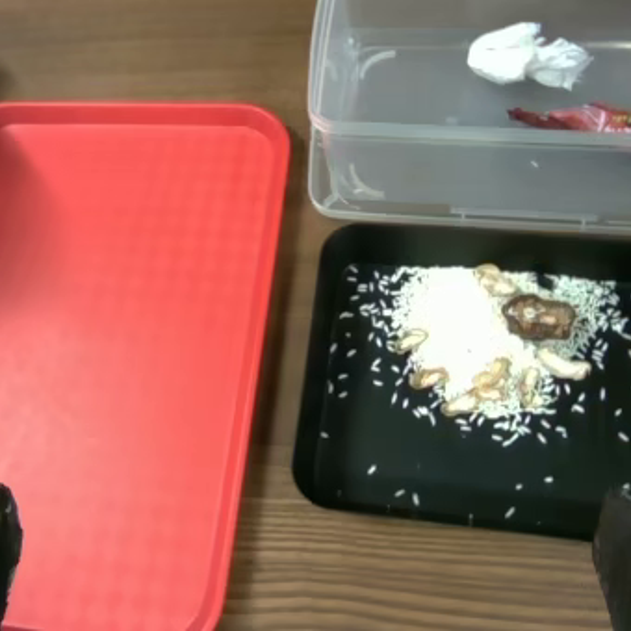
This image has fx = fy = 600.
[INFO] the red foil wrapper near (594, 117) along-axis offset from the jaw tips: 390 millimeters
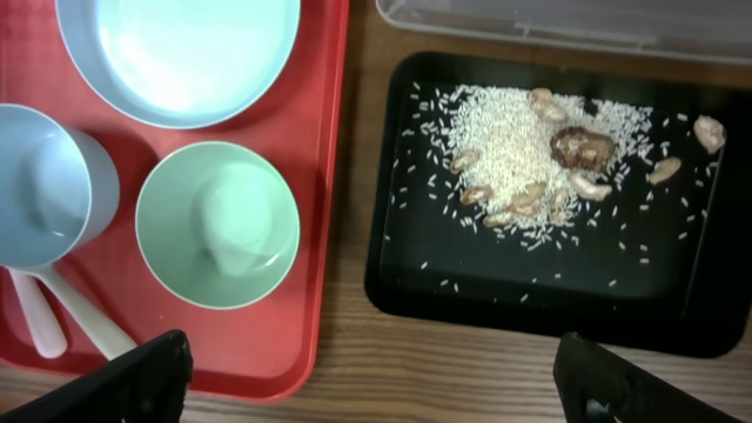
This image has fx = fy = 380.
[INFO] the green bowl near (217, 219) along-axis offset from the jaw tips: 209 millimeters
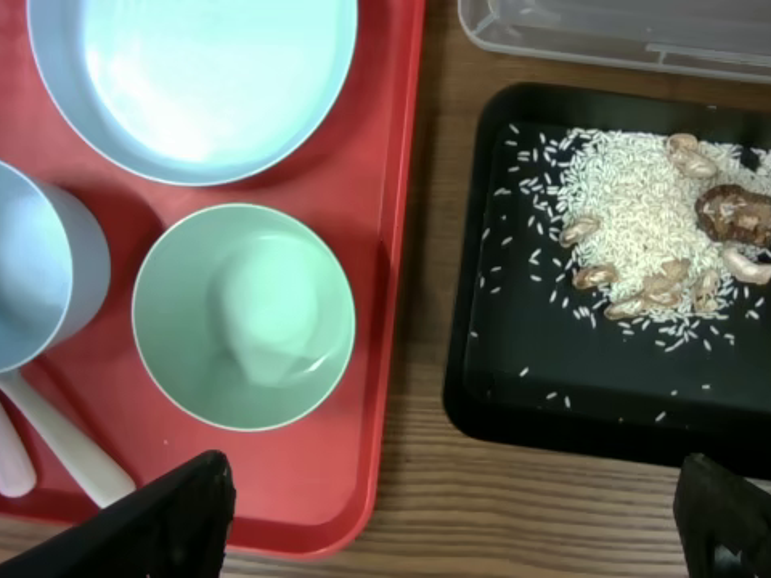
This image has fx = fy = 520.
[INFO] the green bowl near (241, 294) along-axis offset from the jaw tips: 211 millimeters
